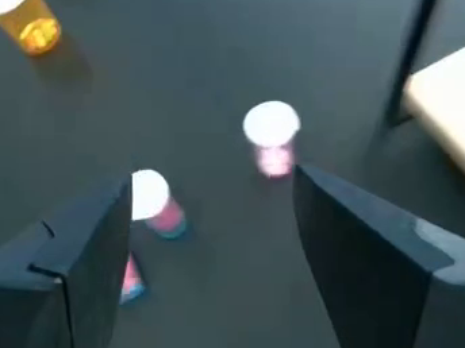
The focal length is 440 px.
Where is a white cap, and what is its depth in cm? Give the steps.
Pixel: (272, 123)
Edge pixels: (243, 124), (299, 124)
Apparent size = 299 - 243 = 56 px
Physical size ~ 3.1 cm
Depth = focal length * physical size / apparent size = 440 * 3.1 / 56 = 24.4 cm
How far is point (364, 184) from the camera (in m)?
0.28
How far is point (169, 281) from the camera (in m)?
0.28
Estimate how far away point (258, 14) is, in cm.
36.8
